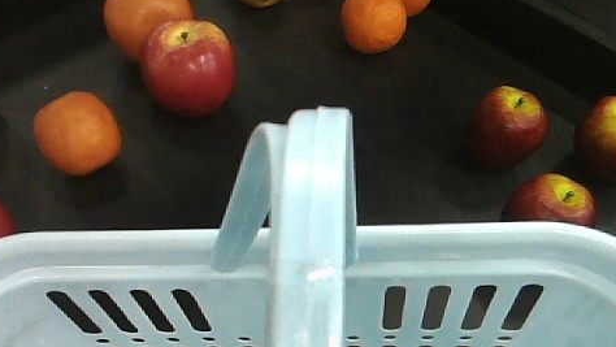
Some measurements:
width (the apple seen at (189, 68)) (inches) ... 3.5
